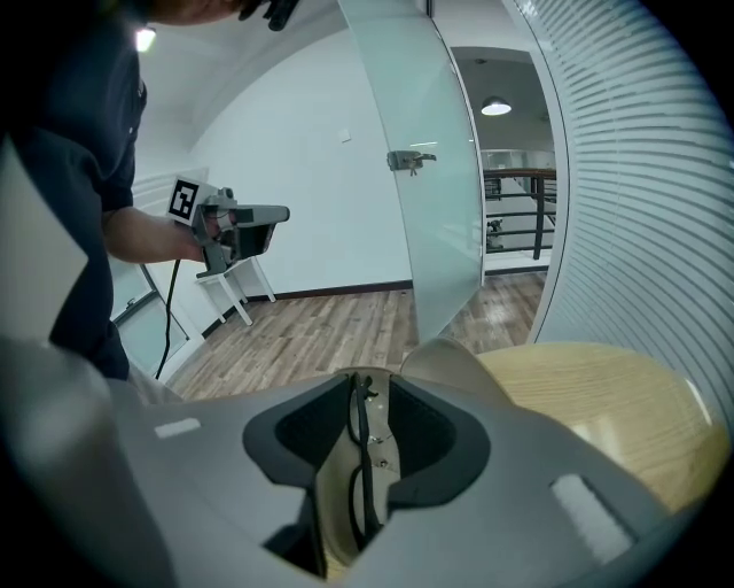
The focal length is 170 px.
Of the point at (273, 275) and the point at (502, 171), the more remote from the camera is the point at (273, 275).
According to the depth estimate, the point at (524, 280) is 1.3 m from the camera.
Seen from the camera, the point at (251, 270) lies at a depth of 2.1 m.
